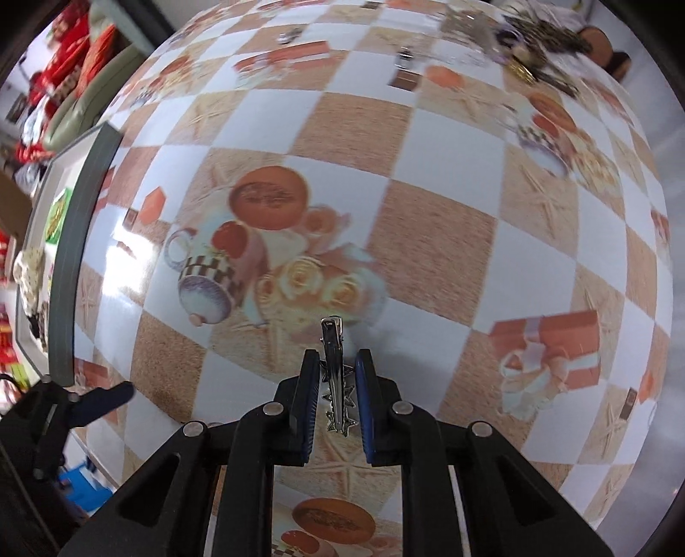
Tell me the distance between the point at 193,393 and the point at 143,372. Give it in m. -> About 0.050 m.
What is the true 3D distance from the point at 368,145 to the point at 439,356? Give it in m. -> About 0.125 m.
Depth reading at the point at 143,372? Give it in m. -> About 0.145 m.
distance the point at 367,206 and the point at 258,377
Give it in m. -> About 0.109 m.
Find the depth of the point at 368,145. Give it in m. -> About 0.139 m.
What distance separates the point at 263,323 from the camera? Give it in m. -> About 0.136 m.
